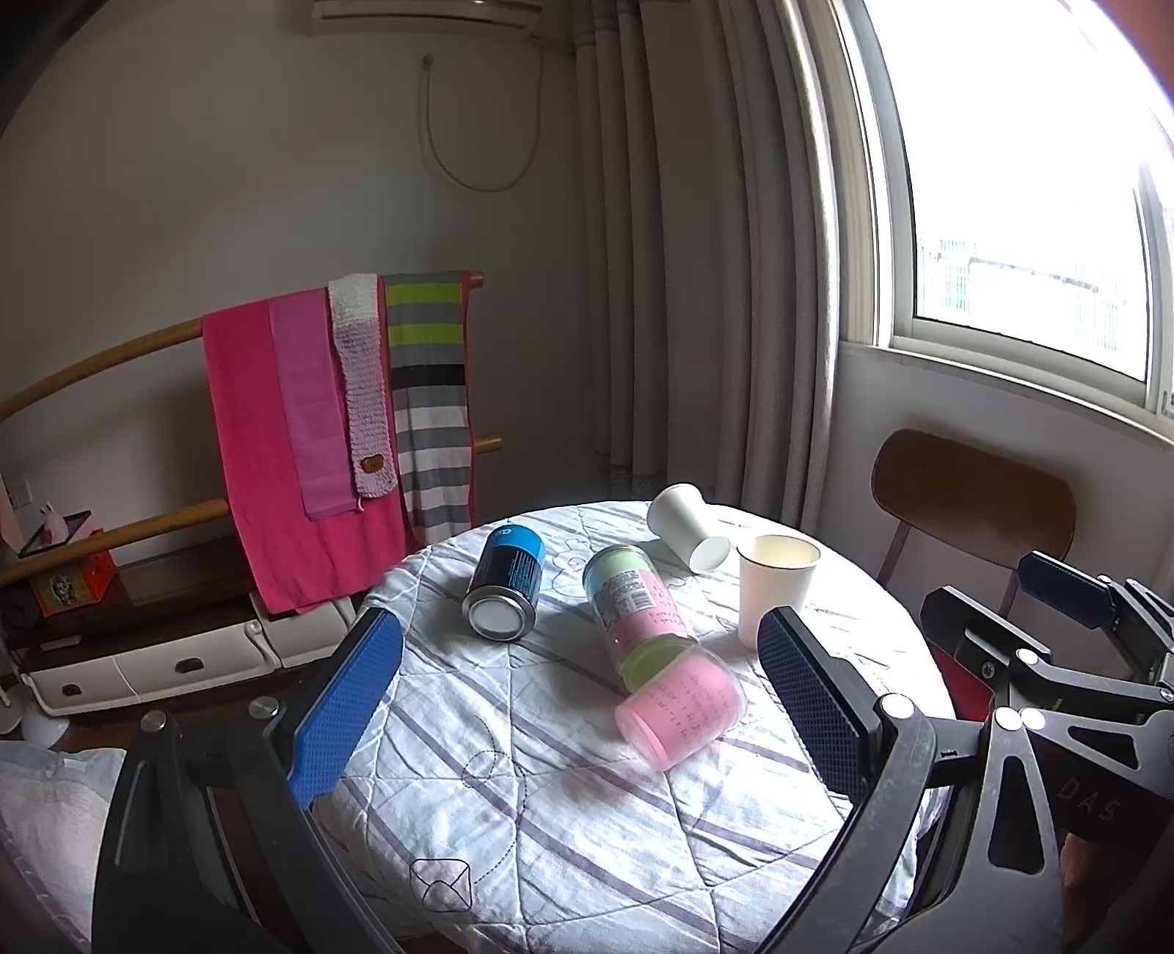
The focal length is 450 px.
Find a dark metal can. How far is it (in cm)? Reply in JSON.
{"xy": [505, 584], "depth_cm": 37.1}
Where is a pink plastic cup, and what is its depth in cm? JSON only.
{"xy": [679, 710], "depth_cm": 24.3}
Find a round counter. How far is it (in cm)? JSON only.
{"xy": [557, 800], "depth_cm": 23.2}
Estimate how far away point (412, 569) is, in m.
0.492
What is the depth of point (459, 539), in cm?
56.4
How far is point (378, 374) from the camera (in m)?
1.028
